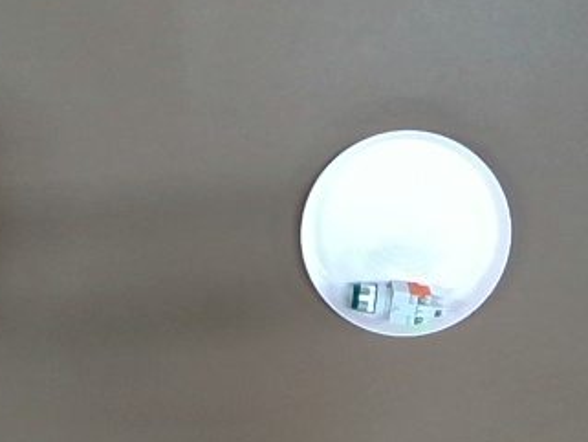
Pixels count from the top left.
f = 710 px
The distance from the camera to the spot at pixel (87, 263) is 65.9 centimeters.
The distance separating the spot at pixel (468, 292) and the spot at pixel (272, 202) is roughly 19.4 centimeters.
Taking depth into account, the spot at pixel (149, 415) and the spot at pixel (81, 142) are 26.7 centimeters apart.
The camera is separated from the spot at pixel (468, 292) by 63.7 centimeters.
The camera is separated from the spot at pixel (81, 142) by 63.9 centimeters.
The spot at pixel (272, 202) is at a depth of 64.1 centimeters.
